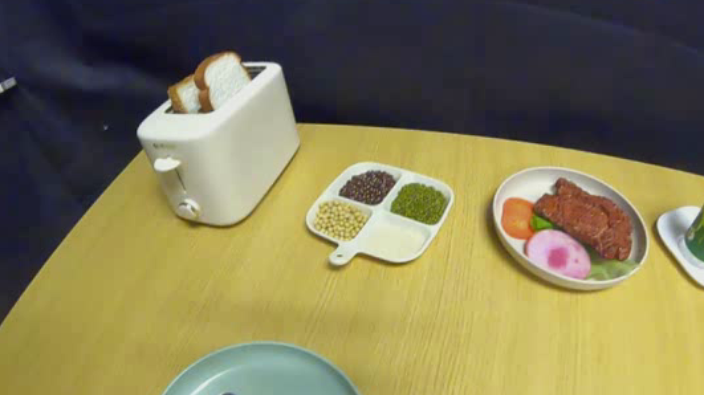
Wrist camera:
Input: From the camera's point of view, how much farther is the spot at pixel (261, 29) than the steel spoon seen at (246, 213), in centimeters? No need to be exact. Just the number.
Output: Not found
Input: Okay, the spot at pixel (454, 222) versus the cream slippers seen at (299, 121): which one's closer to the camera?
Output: No cream slippers visible
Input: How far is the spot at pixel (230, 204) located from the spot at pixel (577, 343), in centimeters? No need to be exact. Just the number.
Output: 45
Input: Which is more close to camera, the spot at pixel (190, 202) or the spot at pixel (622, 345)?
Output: spot at pixel (622, 345)
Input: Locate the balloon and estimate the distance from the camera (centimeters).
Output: No balloon visible
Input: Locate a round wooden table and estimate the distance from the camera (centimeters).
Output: (639, 394), 31cm
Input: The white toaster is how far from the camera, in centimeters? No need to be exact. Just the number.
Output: 50
